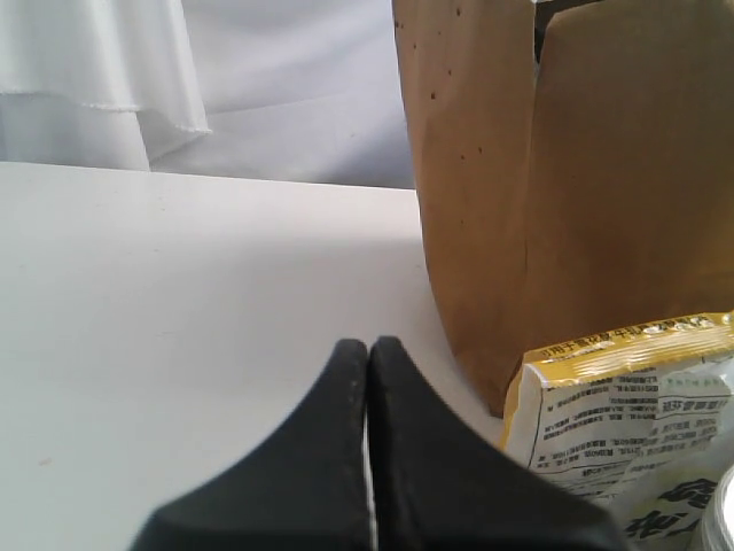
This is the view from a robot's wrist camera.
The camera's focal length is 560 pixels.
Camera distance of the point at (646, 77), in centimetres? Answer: Somewhere near 27.6 centimetres.
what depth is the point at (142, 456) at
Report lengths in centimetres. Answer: Roughly 34.3 centimetres.
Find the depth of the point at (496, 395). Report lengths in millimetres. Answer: Its depth is about 389 millimetres.
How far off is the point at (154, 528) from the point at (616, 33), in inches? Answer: 11.5 inches or so.
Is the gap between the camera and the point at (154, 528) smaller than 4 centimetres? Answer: No.
